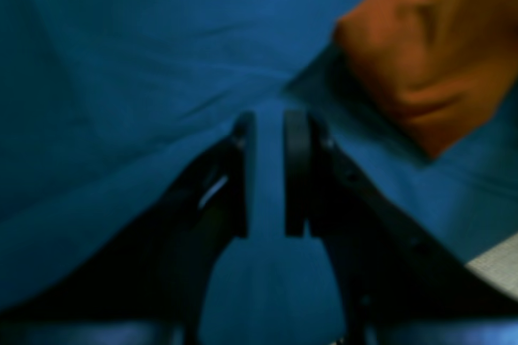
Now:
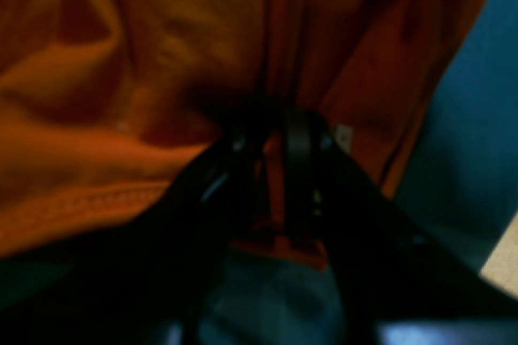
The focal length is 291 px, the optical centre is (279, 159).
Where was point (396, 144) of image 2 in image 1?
[483, 116]
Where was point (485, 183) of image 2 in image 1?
out of view
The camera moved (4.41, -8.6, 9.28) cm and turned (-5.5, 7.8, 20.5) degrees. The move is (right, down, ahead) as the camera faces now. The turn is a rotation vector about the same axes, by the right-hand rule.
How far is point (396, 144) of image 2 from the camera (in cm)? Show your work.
In image 1: (483, 116)
Lens distortion: small
With the camera's turn undone = (483, 116) rotated by (5.5, -7.8, -20.5) degrees = (404, 33)
Disparity in y = 33 - 144 = -111 px
Pixels from centre = 33 - 159 = -126 px
Depth = (focal length * move down - pixels from centre * move ahead) / disparity = (291 * (-8.6) - (-126) * 9.28) / (-111) = (-2502.6 - (-1169.28)) / (-111) = -1333.32 / (-111) = 12.0 cm
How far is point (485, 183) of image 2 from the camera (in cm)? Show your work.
In image 1: out of view, so can't triangulate
Depth by eye ~ 13.9 cm
